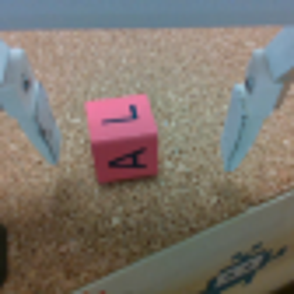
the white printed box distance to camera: 26 cm
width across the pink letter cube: 3 cm
